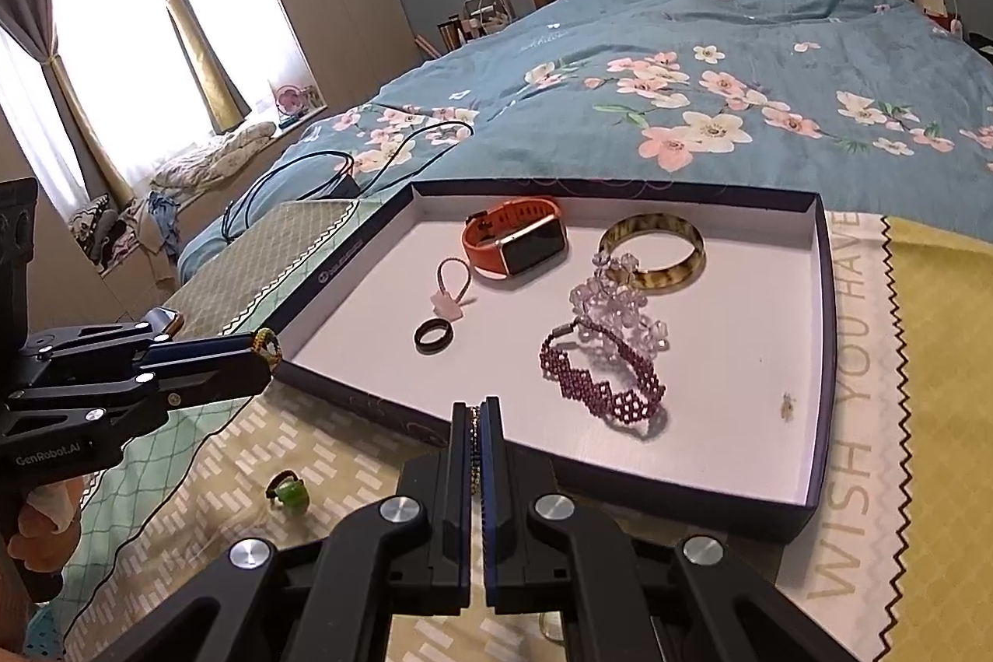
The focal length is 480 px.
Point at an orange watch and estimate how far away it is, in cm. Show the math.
Position in the image: (508, 250)
Endpoints: (466, 255), (561, 218)
Apparent size = sqrt((561 - 466)**2 + (255 - 218)**2) = 102 px
Actual size ~ 6.2 cm
Distance = focal length * actual size / apparent size = 480 * 6.2 / 102 = 29.2 cm
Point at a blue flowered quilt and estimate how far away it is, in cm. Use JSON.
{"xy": [749, 67], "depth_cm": 66.3}
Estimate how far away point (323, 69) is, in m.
2.310
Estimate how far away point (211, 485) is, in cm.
22.8
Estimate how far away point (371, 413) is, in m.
0.225
